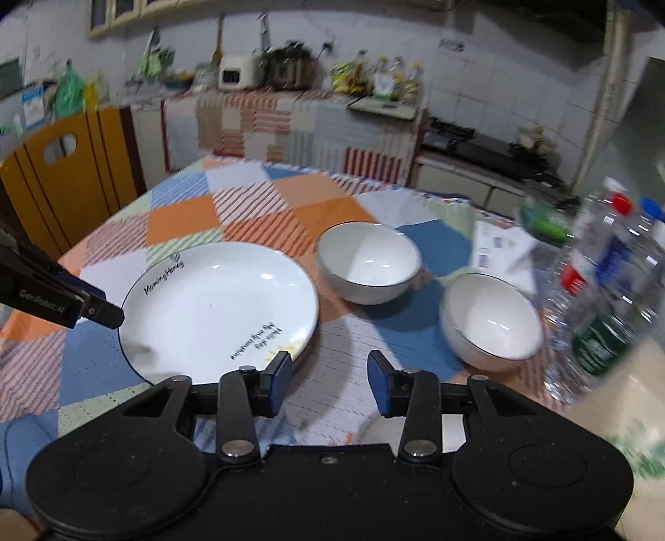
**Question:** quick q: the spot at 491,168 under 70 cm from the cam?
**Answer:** nope

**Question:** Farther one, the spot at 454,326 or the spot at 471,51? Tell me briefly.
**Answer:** It's the spot at 471,51.

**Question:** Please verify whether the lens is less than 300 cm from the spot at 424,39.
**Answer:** yep

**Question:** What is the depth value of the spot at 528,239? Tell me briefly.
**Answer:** Roughly 35.8 cm from the viewpoint.

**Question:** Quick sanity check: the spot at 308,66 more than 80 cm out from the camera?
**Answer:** yep

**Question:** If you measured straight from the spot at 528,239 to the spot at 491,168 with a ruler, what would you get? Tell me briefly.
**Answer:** I'd say 101.6 cm.

